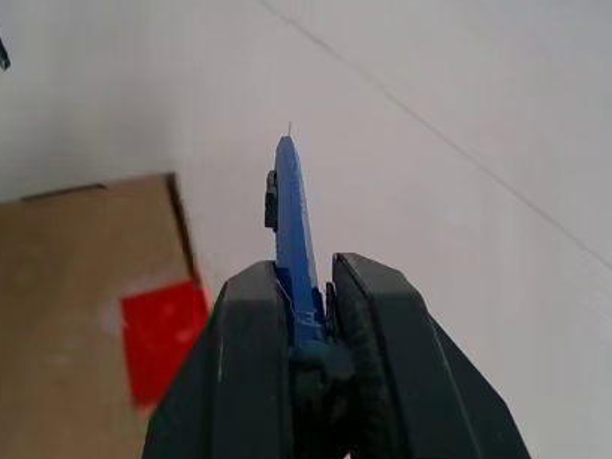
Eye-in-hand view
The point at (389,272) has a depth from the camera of 86 millimeters.
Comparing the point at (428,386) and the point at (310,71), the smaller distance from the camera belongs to the point at (428,386).
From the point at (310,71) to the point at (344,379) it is 332 millimeters.
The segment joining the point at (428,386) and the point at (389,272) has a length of 24 millimeters.
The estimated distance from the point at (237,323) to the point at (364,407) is 18 millimeters.
